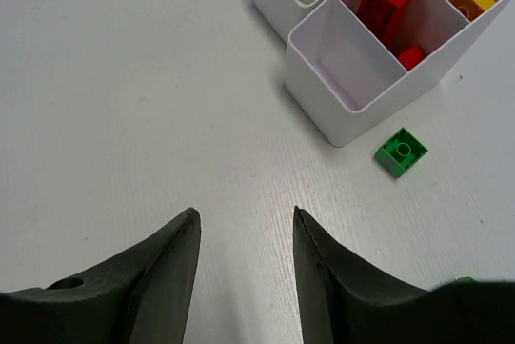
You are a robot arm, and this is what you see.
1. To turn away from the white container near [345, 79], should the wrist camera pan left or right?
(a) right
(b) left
(b) left
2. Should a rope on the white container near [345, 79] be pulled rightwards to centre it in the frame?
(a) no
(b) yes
(a) no
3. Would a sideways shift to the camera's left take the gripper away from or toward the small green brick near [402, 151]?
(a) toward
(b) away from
(b) away from
